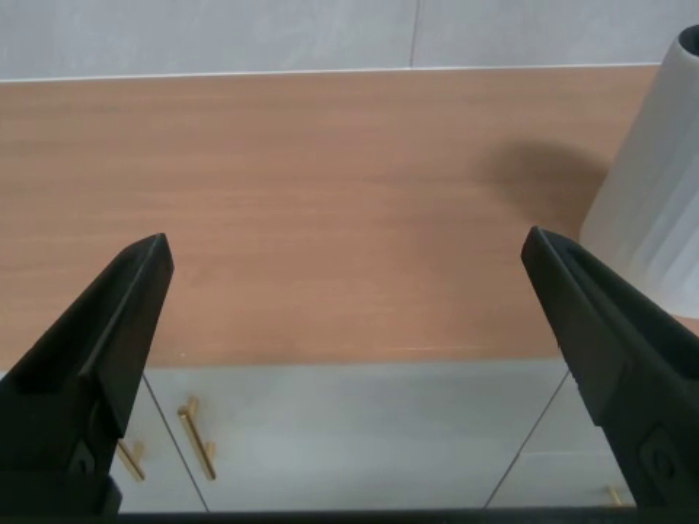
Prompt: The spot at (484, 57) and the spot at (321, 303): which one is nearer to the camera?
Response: the spot at (321, 303)

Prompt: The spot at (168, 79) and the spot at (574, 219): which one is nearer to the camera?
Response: the spot at (574, 219)

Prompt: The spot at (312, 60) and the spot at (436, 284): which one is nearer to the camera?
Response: the spot at (436, 284)

